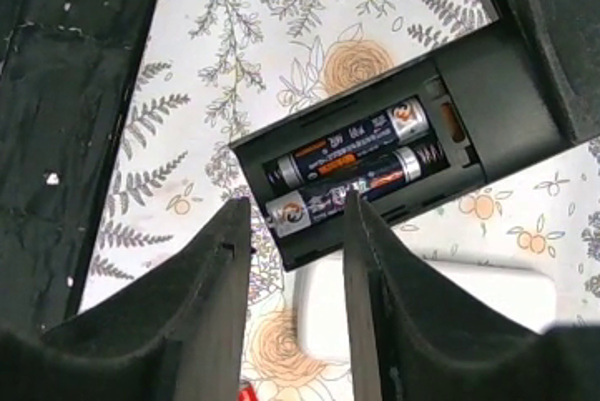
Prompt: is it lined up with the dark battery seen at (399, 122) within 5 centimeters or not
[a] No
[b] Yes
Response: b

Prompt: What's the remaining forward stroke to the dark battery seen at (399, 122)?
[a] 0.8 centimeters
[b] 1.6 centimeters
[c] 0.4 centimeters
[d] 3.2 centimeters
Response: d

